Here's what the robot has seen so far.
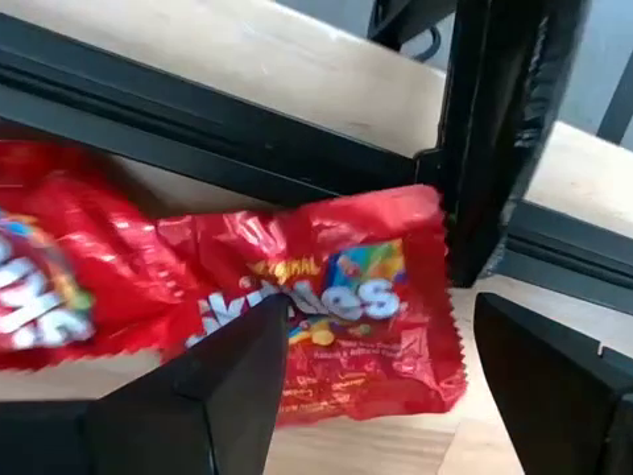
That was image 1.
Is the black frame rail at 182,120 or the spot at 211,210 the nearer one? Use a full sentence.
Between the black frame rail at 182,120 and the spot at 211,210, the one more in the foreground is the black frame rail at 182,120.
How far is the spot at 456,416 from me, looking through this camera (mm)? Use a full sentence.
Measured from the camera, the spot at 456,416 is 139 millimeters away.
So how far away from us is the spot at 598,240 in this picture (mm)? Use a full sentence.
The camera depth at the spot at 598,240 is 108 millimeters.
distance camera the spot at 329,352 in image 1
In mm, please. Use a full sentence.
The depth of the spot at 329,352 in image 1 is 108 millimeters.
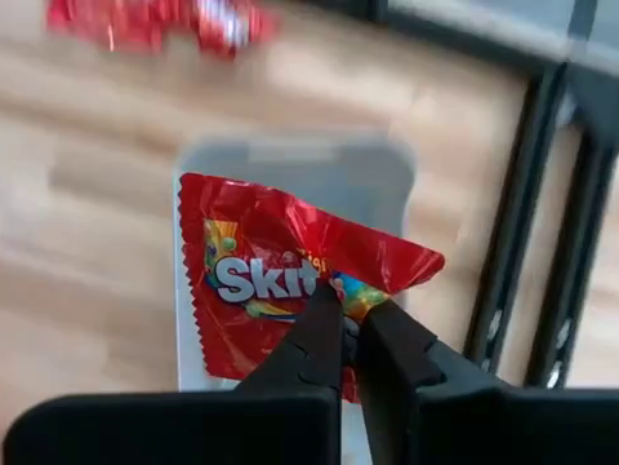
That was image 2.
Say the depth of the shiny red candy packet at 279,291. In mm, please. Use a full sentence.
The camera sees the shiny red candy packet at 279,291 at a depth of 112 millimeters.
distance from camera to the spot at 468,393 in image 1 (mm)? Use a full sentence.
The spot at 468,393 in image 1 has a depth from the camera of 137 millimeters.
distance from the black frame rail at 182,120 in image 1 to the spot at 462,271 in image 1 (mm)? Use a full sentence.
The distance from the black frame rail at 182,120 in image 1 to the spot at 462,271 in image 1 is 71 millimeters.
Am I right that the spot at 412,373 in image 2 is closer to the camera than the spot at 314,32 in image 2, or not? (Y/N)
Y
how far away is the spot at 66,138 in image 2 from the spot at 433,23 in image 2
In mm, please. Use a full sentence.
The spot at 433,23 in image 2 and the spot at 66,138 in image 2 sit about 285 millimeters from each other.
